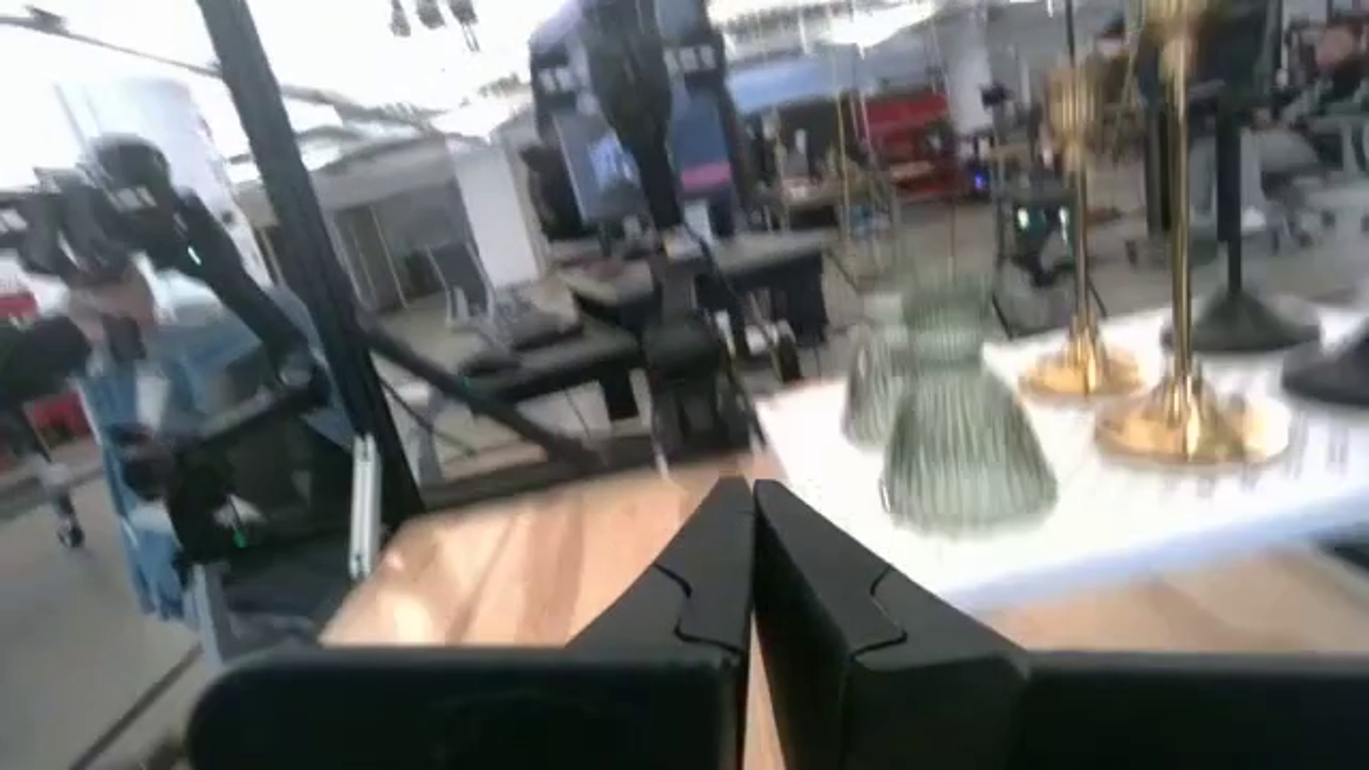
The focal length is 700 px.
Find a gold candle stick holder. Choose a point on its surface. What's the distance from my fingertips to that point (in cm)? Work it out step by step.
Where the fingertips would meet: at (754, 509), depth ~ 10.9 cm
Gold candle stick holder: at (1081, 373), depth ~ 35.1 cm
Ahead = object depth - fingertip depth = 35.1 - 10.9 = 24.2 cm
Right of the fingertips ~ 18.9 cm
Down from the fingertips ~ -2.7 cm
Distance = sqrt(ahead**2 + right**2 + down**2) = sqrt(24.2**2 + 18.9**2 + (-2.7)**2) = 30.8 cm
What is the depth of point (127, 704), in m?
2.097
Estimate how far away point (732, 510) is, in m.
0.089
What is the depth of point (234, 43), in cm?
62.9
